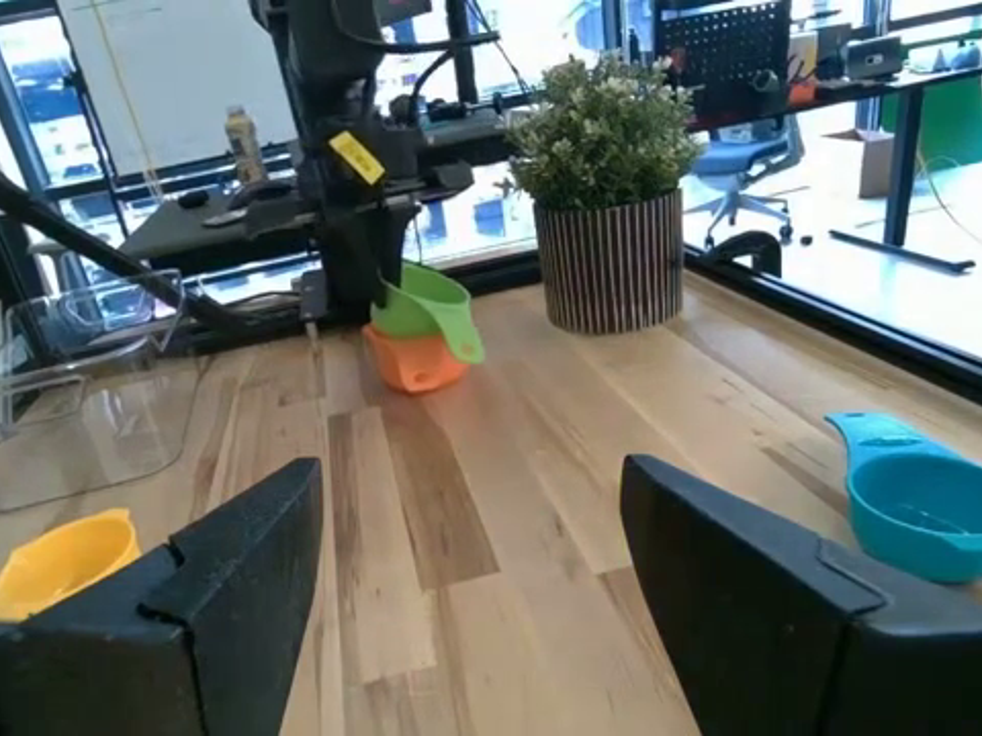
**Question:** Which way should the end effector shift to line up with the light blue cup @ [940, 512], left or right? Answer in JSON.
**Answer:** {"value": "right"}

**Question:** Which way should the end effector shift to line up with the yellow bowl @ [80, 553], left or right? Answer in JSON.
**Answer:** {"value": "left"}

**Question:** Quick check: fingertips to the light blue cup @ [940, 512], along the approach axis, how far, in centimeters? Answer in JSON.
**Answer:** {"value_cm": 17.3}

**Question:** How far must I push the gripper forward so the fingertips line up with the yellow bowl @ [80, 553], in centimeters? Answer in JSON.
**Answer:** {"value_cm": 22.5}

